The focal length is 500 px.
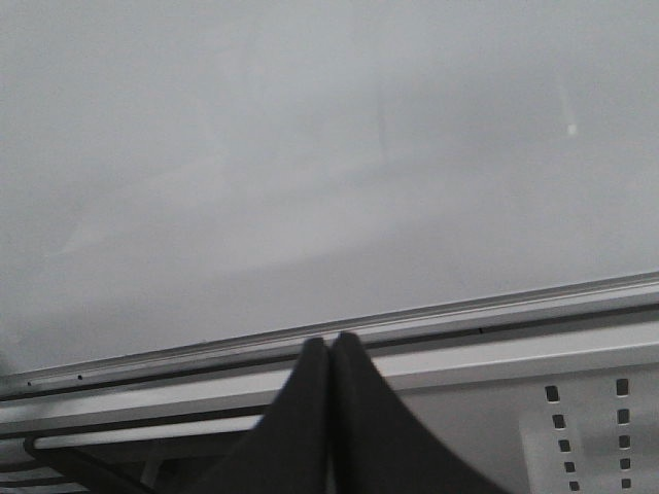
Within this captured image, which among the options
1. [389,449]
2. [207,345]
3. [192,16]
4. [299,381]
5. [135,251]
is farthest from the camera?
[207,345]

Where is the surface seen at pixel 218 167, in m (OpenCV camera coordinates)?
(-0.047, -0.028, 0.205)

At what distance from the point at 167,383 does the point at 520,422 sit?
24.9 cm

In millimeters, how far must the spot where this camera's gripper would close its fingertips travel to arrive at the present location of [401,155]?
103

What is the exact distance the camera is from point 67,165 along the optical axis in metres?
0.212

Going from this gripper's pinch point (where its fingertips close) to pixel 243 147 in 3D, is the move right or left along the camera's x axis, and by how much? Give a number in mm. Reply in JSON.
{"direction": "left", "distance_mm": 36}

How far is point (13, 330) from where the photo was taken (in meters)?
0.315

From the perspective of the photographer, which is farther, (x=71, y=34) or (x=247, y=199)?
(x=247, y=199)

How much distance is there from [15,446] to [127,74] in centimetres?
44.6

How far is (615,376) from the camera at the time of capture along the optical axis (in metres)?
0.302

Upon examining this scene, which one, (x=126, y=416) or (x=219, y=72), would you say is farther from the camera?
(x=126, y=416)

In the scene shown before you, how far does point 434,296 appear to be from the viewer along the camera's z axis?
261mm

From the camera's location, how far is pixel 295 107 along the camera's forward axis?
0.183 metres

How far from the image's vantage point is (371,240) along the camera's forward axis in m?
0.230

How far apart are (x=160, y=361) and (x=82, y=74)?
0.645 feet

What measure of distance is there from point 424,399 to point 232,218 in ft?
0.643

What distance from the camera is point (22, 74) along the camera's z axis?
0.182m

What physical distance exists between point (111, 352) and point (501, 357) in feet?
0.789

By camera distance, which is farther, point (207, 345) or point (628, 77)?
point (207, 345)

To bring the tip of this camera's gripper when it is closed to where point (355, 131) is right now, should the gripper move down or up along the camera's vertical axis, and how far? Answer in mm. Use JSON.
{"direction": "up", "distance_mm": 71}

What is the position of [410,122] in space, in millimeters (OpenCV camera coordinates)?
(28, -42, 185)

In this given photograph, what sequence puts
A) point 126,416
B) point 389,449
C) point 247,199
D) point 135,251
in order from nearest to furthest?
point 389,449
point 247,199
point 135,251
point 126,416

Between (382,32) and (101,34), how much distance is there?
0.093 metres

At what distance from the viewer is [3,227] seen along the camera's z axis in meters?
0.244

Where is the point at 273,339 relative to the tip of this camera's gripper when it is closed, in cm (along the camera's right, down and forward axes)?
(-3.6, 2.9, 17.8)

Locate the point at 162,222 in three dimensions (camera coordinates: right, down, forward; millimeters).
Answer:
(-79, -6, 232)

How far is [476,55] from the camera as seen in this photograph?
0.546 feet
